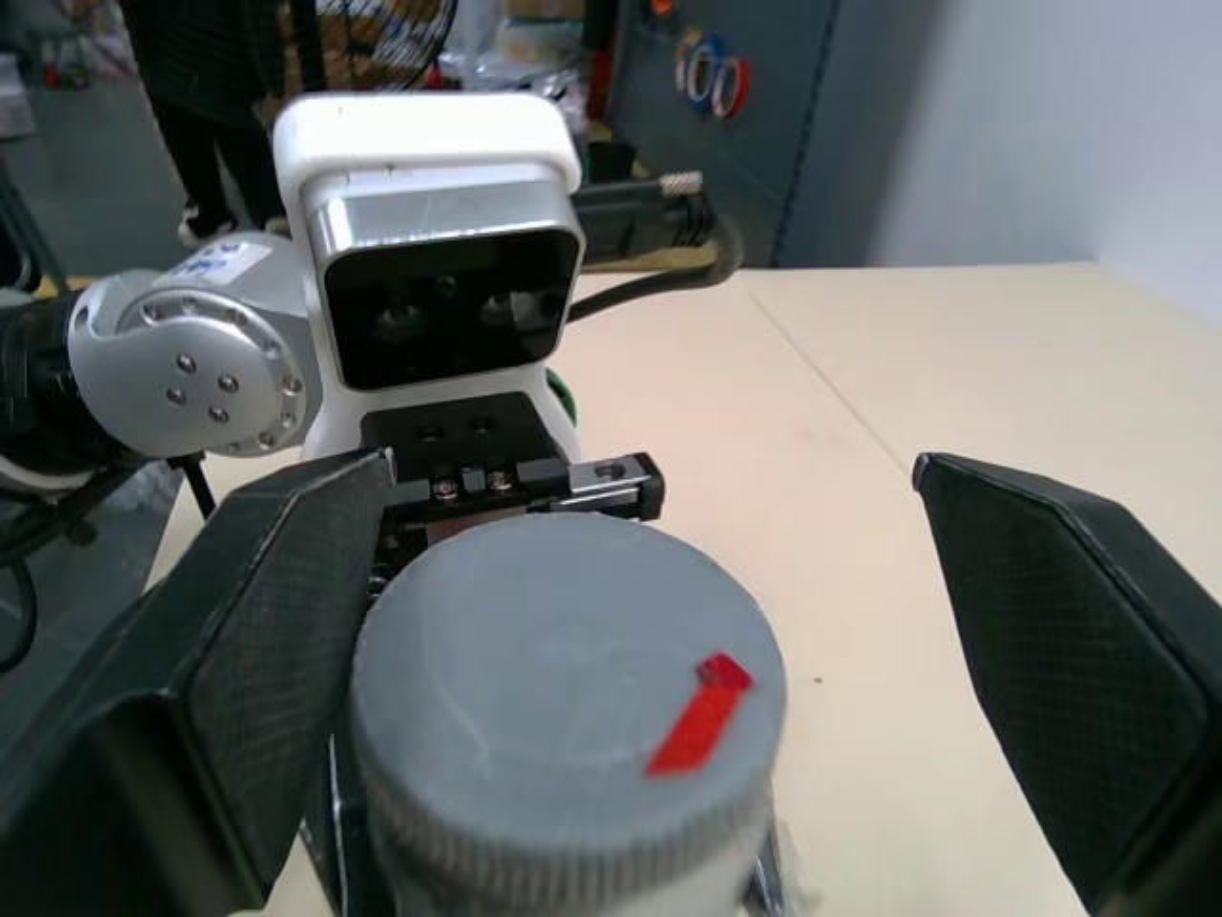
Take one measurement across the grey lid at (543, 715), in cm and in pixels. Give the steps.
Physical span ≈ 4.4 cm
Edge pixels: (352, 715), (785, 715)
Apparent span = 785 − 352 = 433 px
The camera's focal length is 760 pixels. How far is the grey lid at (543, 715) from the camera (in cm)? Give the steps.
Distance from the camera = focal length × physical span ÷ apparent span = 760 × 4.4 ÷ 433 = 7.7 cm
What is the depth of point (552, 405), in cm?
17.7
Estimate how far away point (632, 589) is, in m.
0.085
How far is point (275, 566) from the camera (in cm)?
6.6
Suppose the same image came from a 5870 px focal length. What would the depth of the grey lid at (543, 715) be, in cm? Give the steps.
Distance from the camera = focal length × physical span ÷ apparent span = 5870 × 4.4 ÷ 433 = 59.6 cm
